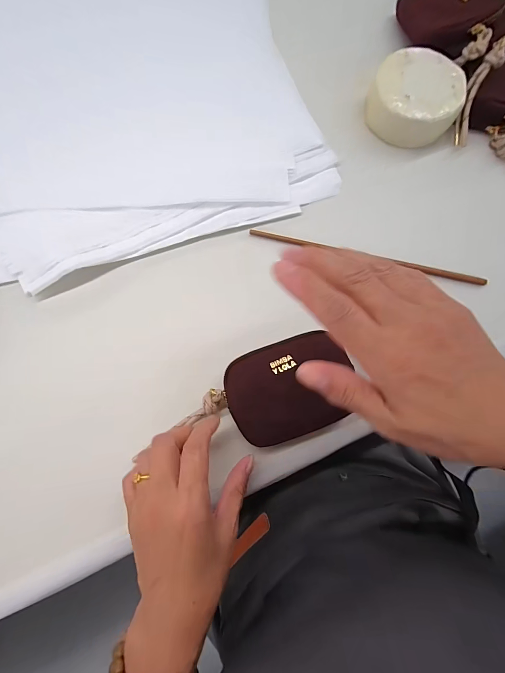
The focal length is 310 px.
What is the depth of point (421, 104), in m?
0.321
